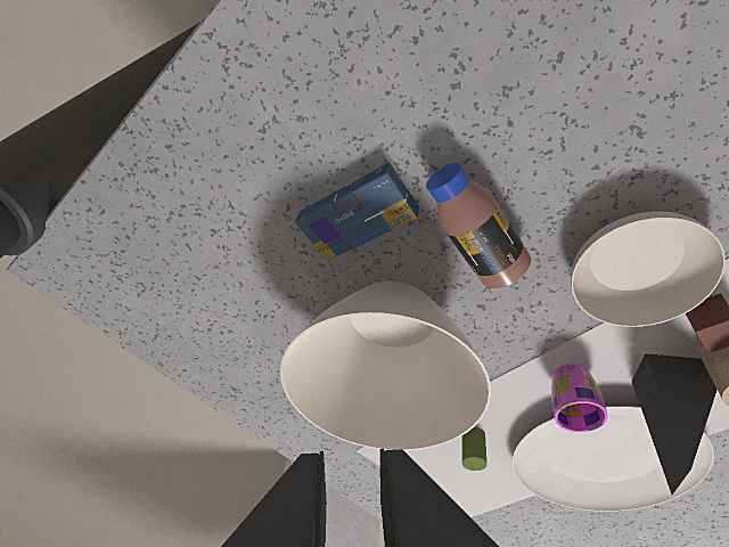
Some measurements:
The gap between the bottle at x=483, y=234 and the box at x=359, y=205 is 0.6 inches.
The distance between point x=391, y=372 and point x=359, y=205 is 7.5 inches.
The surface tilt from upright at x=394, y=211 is 90 deg.
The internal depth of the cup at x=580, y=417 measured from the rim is 1.9 inches.
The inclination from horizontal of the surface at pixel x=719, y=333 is 0 deg.
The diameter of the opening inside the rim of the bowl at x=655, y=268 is 4.2 inches.
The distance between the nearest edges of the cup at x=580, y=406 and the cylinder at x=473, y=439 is 4.2 inches.
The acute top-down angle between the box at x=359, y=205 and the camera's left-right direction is 34 deg.
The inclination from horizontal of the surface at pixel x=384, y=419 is 66 deg.
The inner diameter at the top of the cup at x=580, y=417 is 1.7 inches.
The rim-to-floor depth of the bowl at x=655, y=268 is 1.0 inches.
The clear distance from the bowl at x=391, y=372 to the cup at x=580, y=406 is 3.6 inches.
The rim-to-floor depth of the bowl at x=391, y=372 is 3.6 inches.
